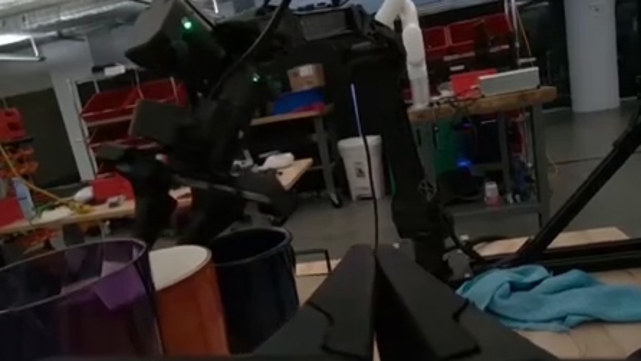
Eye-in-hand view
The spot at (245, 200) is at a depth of 0.406 metres.
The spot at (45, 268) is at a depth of 0.262 metres.
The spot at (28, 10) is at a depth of 4.770 metres.
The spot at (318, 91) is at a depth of 4.619 metres.
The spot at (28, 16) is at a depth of 4.978 metres.
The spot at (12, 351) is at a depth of 0.187 metres.
